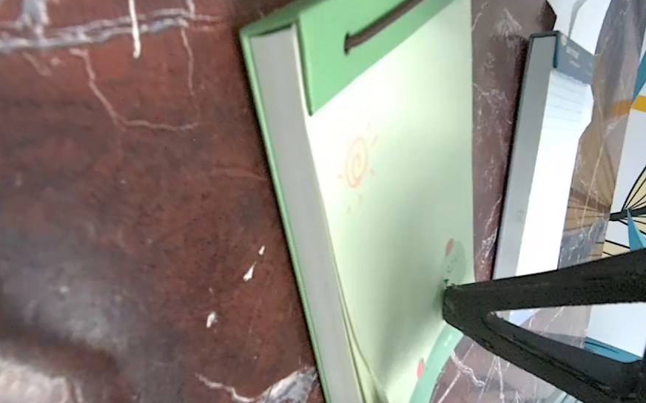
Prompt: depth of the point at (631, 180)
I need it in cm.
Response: 67.6

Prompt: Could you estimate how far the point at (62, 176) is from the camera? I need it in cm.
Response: 7.8

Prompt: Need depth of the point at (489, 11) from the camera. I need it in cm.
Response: 23.3

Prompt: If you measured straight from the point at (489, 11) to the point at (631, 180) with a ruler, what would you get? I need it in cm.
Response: 53.2

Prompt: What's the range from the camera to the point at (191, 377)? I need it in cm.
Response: 10.9

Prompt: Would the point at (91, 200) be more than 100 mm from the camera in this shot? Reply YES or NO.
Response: NO

